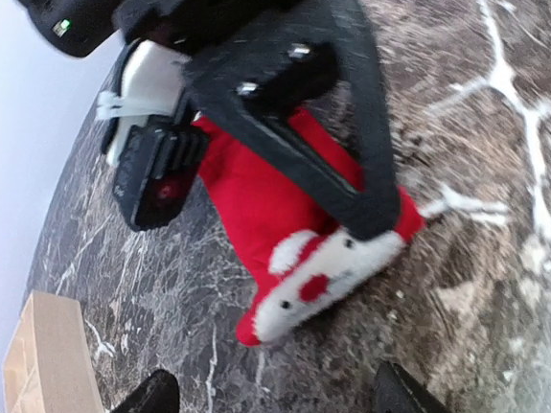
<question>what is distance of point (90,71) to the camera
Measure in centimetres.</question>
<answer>The depth is 52.2 centimetres.</answer>
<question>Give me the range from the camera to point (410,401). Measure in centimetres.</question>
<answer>I'd estimate 6.5 centimetres.</answer>
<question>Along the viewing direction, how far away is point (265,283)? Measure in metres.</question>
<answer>0.146 metres or so.</answer>
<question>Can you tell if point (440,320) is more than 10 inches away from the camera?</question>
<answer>No.</answer>
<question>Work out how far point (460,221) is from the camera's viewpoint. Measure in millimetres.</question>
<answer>About 118 millimetres.</answer>
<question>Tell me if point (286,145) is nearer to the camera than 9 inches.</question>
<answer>Yes.</answer>
